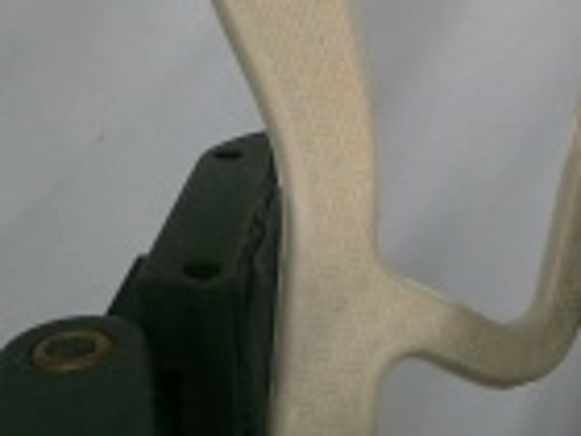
How far away does pixel (x=446, y=404) sit from the point where this was shot? Report lengths in meters. Number only.

0.153

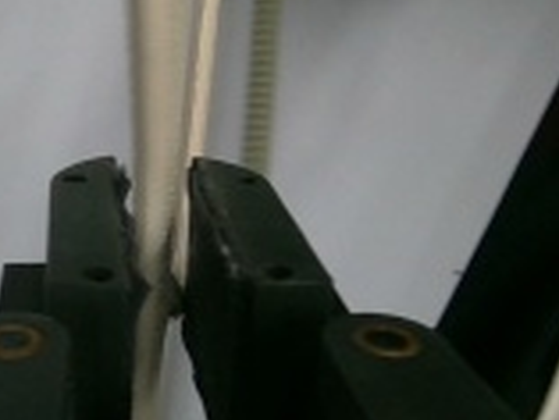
How far away does pixel (x=261, y=44) sit from the point where this was shot? Report lengths in meters. Number only.

0.199

